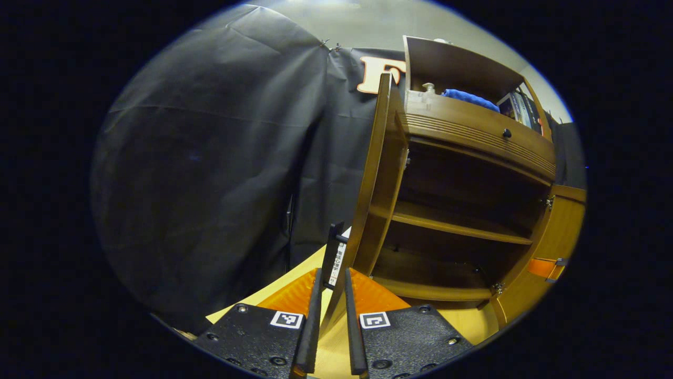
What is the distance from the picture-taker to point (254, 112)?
1.424 feet

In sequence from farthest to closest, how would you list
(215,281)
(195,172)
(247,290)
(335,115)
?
(335,115) → (247,290) → (215,281) → (195,172)

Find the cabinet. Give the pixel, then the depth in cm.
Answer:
(472,134), 27.5 cm

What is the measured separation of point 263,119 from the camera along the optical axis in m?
0.467

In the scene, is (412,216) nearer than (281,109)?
Yes

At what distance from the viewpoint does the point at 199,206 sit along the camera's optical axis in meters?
0.352

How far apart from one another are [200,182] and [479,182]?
0.996 m

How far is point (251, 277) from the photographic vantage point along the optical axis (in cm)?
56.6

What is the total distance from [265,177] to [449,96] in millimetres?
628

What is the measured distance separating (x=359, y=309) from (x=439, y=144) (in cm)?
39.0

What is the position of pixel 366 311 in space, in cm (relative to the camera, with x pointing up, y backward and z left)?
(-7.6, -6.9, -1.7)

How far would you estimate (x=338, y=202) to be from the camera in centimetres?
81.5

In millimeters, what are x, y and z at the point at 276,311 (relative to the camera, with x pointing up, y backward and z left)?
(-70, -61, 31)

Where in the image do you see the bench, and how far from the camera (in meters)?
(276, 285), 0.440 meters

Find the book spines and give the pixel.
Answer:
(516, 103)

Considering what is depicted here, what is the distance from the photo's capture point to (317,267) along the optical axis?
0.613 metres

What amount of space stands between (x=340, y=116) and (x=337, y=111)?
3.4 centimetres

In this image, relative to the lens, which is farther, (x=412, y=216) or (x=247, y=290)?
(x=247, y=290)

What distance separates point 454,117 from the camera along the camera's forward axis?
291mm

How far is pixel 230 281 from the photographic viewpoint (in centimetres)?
46.1
